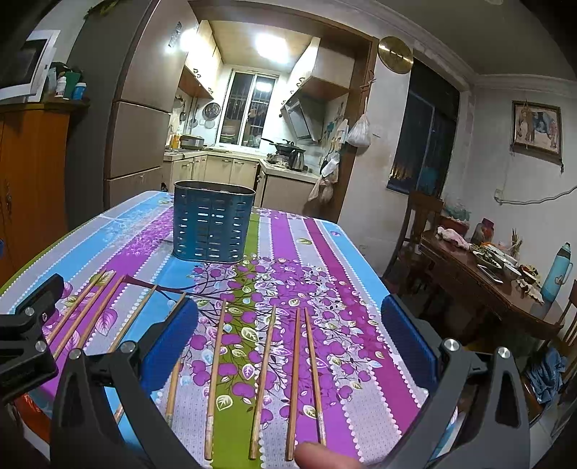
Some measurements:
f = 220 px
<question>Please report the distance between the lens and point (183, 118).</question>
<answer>2730 millimeters.</answer>
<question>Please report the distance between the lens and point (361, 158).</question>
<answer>1545 millimeters.</answer>
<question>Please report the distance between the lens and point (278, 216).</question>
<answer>786 millimeters.</answer>
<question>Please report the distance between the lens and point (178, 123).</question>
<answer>2617 millimeters.</answer>
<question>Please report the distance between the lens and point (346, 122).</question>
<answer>1544 millimeters.</answer>
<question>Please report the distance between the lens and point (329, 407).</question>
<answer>194 millimeters.</answer>
